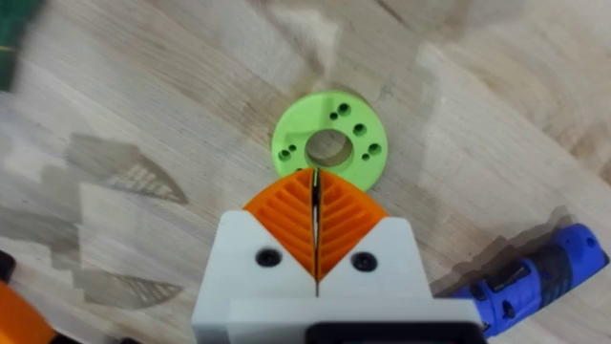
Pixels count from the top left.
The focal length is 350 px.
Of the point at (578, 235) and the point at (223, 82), the point at (223, 82) is lower.
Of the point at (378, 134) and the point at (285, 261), the point at (378, 134) is lower.
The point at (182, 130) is 0.0 cm above the tabletop.
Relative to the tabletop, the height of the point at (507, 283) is 3.0 cm.
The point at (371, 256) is 17.2 cm above the tabletop.
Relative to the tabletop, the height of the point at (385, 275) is 18.1 cm.
